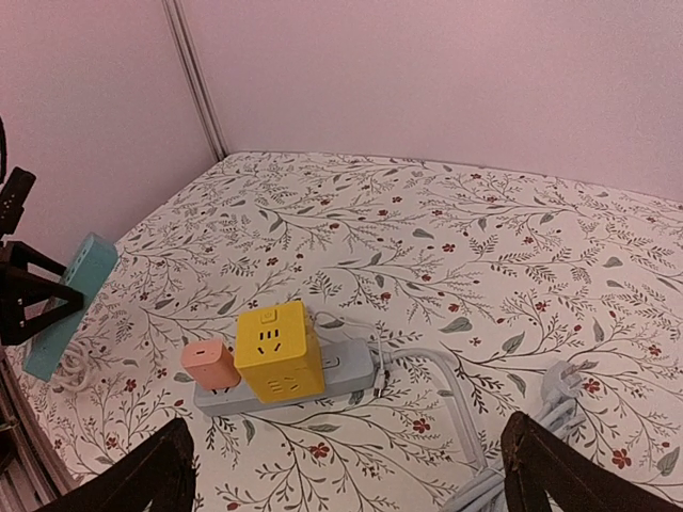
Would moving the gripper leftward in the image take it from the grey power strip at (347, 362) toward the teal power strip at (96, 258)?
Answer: yes
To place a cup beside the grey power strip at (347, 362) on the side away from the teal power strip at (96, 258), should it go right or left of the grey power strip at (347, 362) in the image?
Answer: right
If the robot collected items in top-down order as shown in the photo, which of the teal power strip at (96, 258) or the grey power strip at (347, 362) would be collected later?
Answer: the grey power strip
